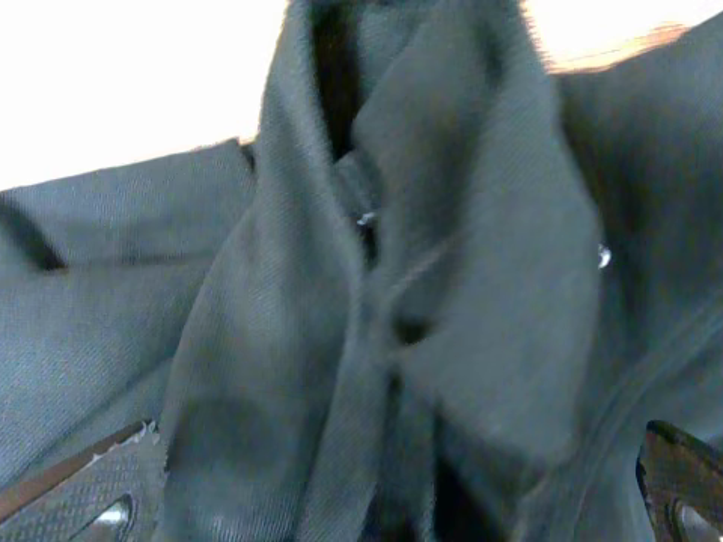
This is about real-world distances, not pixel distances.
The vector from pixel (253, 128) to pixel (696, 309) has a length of 15.0 cm.
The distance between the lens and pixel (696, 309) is 14.2 cm.
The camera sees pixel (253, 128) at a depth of 15.8 cm.
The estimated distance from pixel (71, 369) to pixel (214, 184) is 6.4 cm.
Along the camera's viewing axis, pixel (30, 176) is 15.0 cm out.
